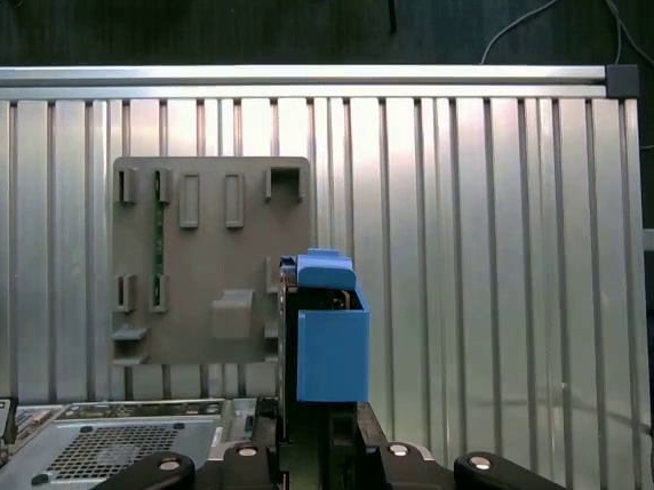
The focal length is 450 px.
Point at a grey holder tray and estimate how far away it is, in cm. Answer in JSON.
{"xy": [204, 226], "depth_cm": 47.4}
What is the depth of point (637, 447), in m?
0.499
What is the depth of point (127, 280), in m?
0.450
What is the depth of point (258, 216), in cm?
47.8
